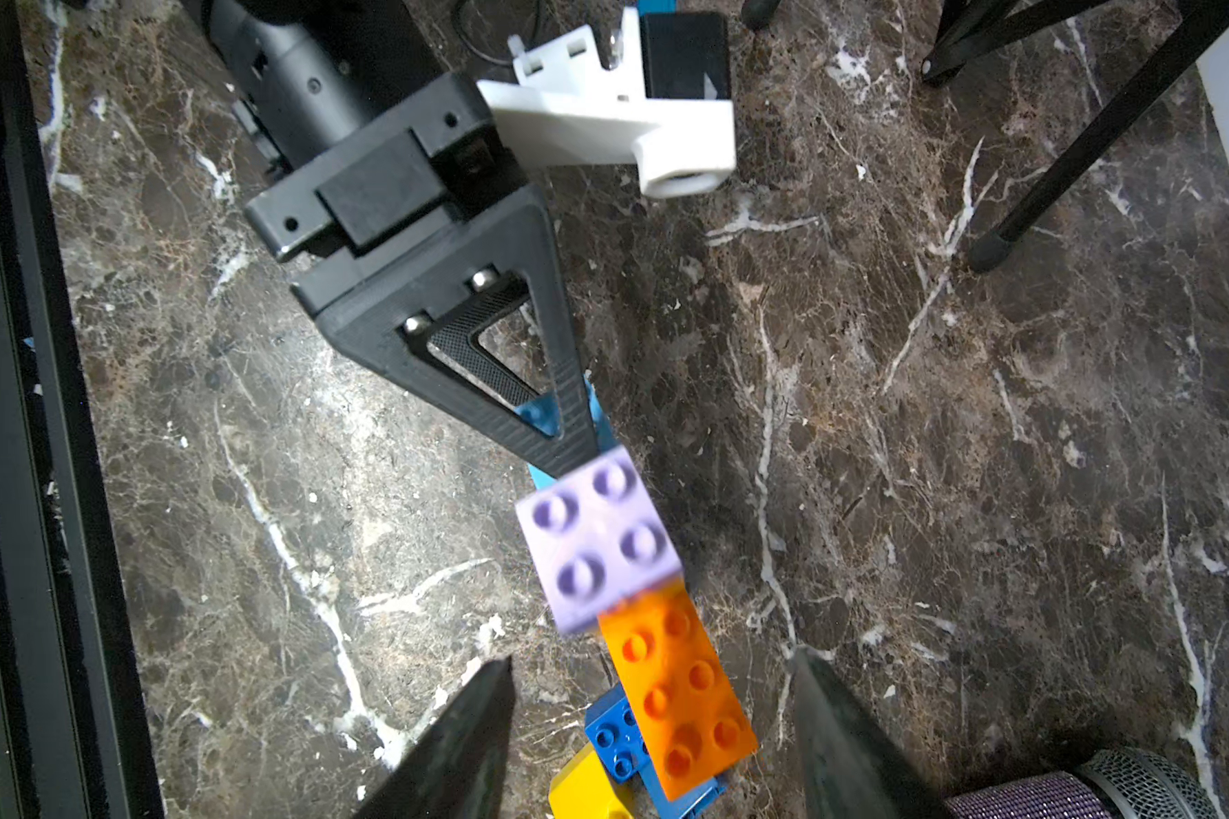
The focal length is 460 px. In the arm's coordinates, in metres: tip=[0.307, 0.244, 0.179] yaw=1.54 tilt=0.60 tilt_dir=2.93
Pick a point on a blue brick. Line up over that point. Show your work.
Blue brick: pixel (612, 731)
Going straight down, the gripper lands at: (628, 614)
Error right in the picture ≈ 0.001 m
Error up in the picture ≈ -0.080 m
Picture right, in the arm's axes = (cos(yaw), sin(yaw)) = (cos(1.54), sin(1.54)) = (0.031, 1.000)
Picture up, in the arm's axes = (-sin(yaw), cos(yaw)) = (-1.000, 0.031)
Move = error right * picture right + error up * picture up = 0.001 * (0.031, 1.000) + (-0.080) * (-1.000, 0.031) = (0.080, -0.001) m
Goal = tip + move = (0.307, 0.244) + (0.080, -0.001) = (0.387, 0.243) m
Distance to move = sqrt(0.080^2 + (-0.001)^2) = 0.080 m
Lined up already (within 0.02 m)? 0.080 >= 0.02, so no
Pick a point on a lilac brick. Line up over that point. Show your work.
Lilac brick: pixel (593, 530)
Going straight down, the gripper lands at: (628, 614)
Error right in the picture ≈ -0.011 m
Error up in the picture ≈ 0.024 m
Picture right, in the arm's axes = (cos(yaw), sin(yaw)) = (cos(1.54), sin(1.54)) = (0.031, 1.000)
Picture up, in the arm's axes = (-sin(yaw), cos(yaw)) = (-1.000, 0.031)
Move = error right * picture right + error up * picture up = -0.011 * (0.031, 1.000) + 0.024 * (-1.000, 0.031) = (-0.024, -0.010) m
Goal = tip + move = (0.307, 0.244) + (-0.024, -0.010) = (0.283, 0.234) m
Distance to move = sqrt((-0.024)^2 + (-0.010)^2) = 0.026 m
Lined up already (within 0.02 m)? 0.026 >= 0.02, so no
